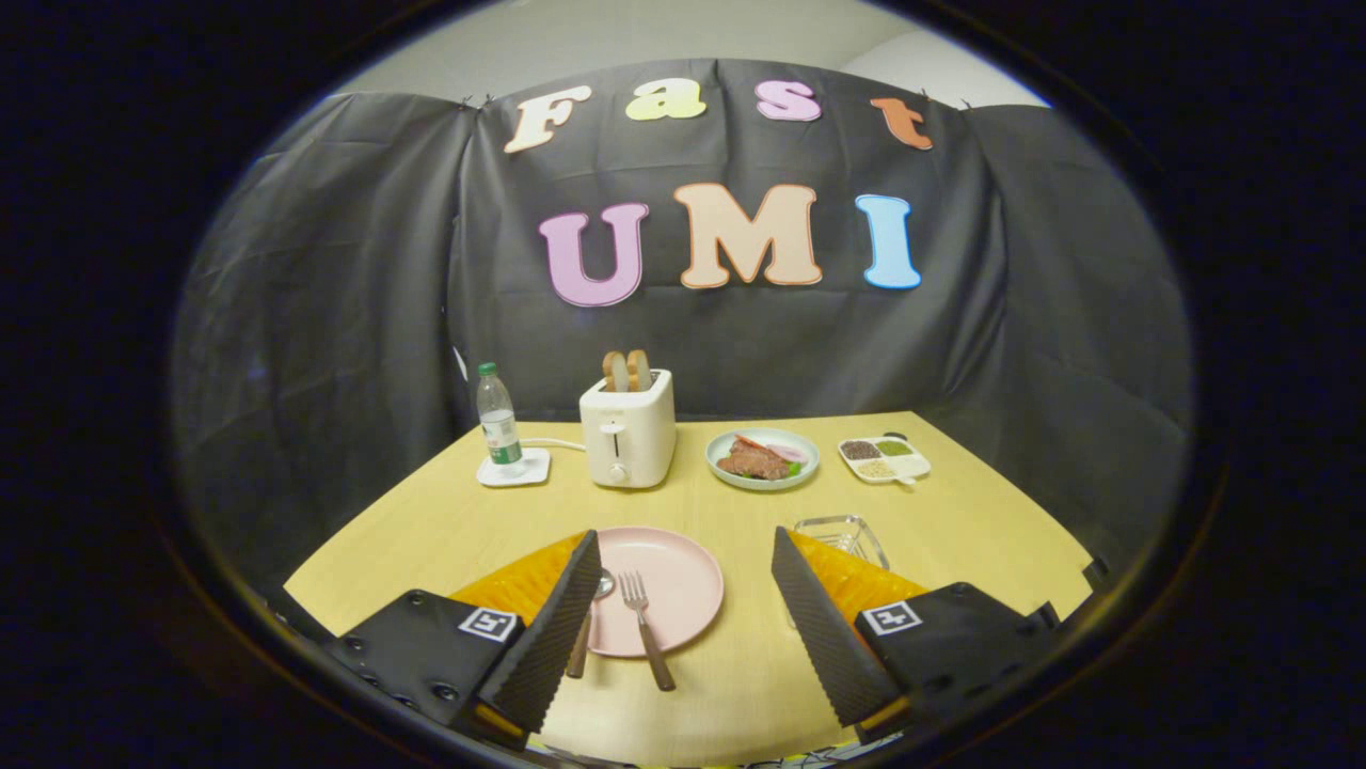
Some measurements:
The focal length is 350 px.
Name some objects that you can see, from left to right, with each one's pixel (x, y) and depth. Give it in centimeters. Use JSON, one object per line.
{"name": "plastic bottle", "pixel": [494, 407], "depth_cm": 52.2}
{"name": "white coaster", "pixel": [537, 461], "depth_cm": 61.6}
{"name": "colorful decorative letter", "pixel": [561, 233], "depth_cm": 78.2}
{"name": "bread slice", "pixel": [615, 366], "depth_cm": 57.5}
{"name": "white toaster", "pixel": [630, 438], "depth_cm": 50.4}
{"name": "fork", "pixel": [635, 597], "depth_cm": 31.7}
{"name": "bread slice", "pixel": [640, 378], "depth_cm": 57.6}
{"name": "pink plate", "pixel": [682, 580], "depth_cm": 34.2}
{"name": "colorful decorative letter", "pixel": [717, 221], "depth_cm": 76.1}
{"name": "light blue plate", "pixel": [718, 448], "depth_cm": 65.1}
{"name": "cooked steak", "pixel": [746, 458], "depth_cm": 56.7}
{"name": "colorful decorative letter", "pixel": [891, 268], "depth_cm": 75.4}

